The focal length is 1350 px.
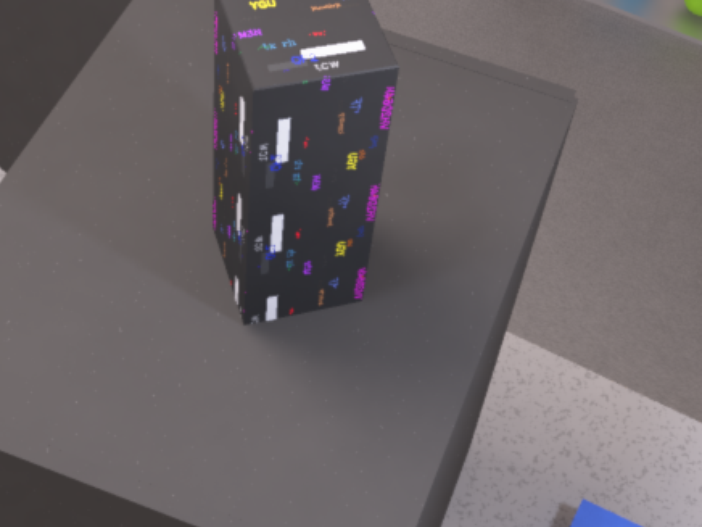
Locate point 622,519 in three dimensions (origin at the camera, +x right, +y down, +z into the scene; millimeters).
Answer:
(235, 222, 1172)

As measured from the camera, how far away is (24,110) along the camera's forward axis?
4.213 ft

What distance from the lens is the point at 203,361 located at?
74.9 cm

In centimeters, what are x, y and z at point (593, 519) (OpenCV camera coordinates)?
(21.0, 22.2, 117.0)

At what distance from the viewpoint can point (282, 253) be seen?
2.372 ft

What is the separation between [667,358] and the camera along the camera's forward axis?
2179 millimetres

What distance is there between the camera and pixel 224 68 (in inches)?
26.55

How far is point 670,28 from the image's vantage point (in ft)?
8.698

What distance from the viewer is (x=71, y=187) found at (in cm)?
81.7

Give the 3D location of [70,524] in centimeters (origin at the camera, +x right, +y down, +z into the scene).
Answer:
(-15.5, 14.4, 74.5)

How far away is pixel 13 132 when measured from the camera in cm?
133.9

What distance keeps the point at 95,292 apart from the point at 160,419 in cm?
9.3

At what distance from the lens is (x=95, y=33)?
1080mm
